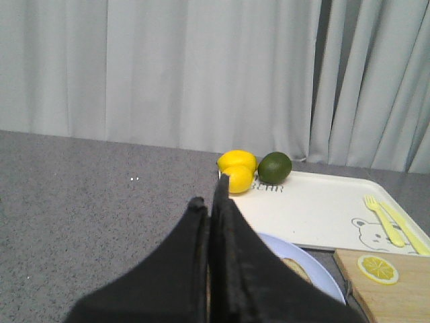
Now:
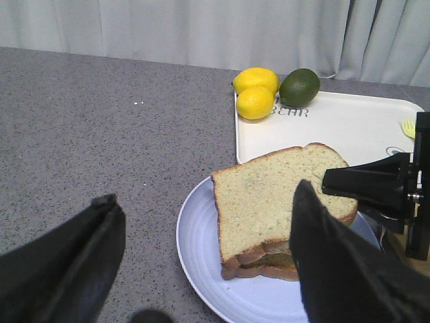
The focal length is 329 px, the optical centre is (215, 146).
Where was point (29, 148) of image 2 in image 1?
[35, 215]
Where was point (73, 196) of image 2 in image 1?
[73, 257]
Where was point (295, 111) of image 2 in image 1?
[272, 187]
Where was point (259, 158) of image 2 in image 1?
hidden
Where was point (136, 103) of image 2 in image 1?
[132, 179]
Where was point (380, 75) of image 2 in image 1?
[345, 159]
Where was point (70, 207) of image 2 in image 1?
[70, 266]
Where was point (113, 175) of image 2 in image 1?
[109, 240]
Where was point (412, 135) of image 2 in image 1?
[374, 209]
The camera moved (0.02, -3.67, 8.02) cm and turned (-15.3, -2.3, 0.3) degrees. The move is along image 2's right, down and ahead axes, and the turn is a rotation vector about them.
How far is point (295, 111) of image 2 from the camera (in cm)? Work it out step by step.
In image 1: (272, 187)
Lens distortion: small
With the camera's turn undone = (272, 187) rotated by (15.3, 2.3, -0.3) degrees = (286, 98)
Parallax in y = 98 - 111 = -13 px
Pixels from centre = 98 - 146 = -48 px
Depth = (focal length × move down - pixels from centre × move ahead) / parallax = (329 × (-3.67) - (-48) × 8.02) / (-13) = (-1207.43 - (-384.96)) / (-13) = -822.47 / (-13) = 63.3 cm
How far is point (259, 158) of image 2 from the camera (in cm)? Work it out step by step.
In image 1: hidden, so can't triangulate
Depth by eye ≈ 37.7 cm
